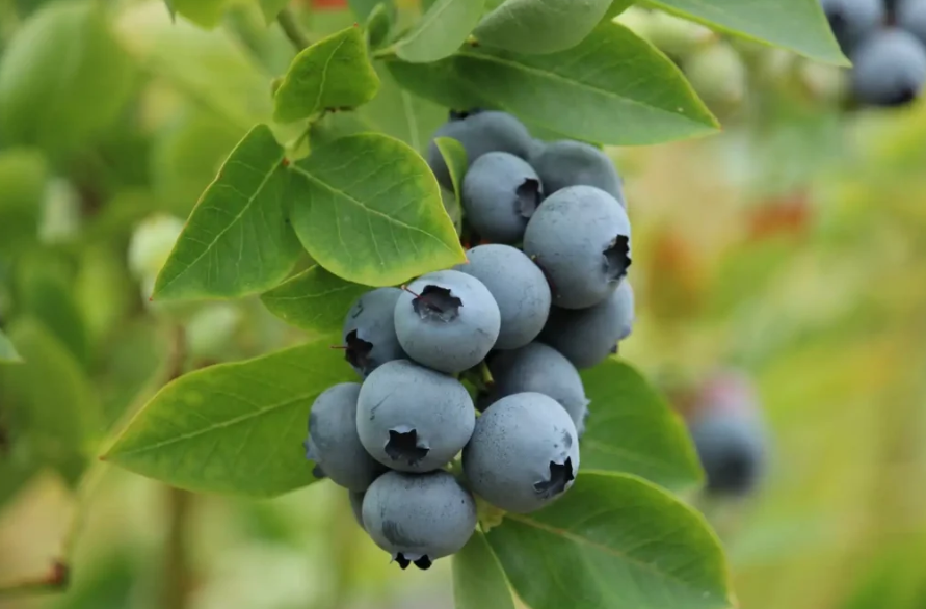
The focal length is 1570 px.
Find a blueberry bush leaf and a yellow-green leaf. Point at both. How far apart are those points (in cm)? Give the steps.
Blueberry bush leaf: pixel (576, 88), depth ≈ 21.9 cm
Yellow-green leaf: pixel (235, 229), depth ≈ 20.3 cm
Gap in the image plane ≈ 5.0 cm
Depth gap = 21.9 - 20.3 = 1.6 cm
Distance = √(gap in the image plane² + depth gap²) = √(5.0² + 1.6²) = 5.2 cm
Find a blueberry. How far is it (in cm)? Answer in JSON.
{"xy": [580, 244], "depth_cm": 20.5}
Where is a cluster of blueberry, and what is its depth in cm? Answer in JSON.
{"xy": [483, 348], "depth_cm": 19.6}
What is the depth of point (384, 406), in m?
0.192
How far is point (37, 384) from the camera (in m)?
0.287
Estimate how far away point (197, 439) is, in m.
0.214
